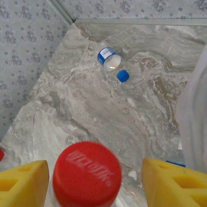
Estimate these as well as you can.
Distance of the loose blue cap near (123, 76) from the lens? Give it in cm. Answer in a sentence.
It's 45.2 centimeters away.
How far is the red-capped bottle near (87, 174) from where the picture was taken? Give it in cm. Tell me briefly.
6.5 centimeters or so.
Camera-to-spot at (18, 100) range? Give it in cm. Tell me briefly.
About 71.4 centimeters from the camera.
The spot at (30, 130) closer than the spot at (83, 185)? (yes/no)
No
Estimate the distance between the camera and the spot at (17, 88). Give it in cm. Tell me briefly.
About 69.5 centimeters from the camera.
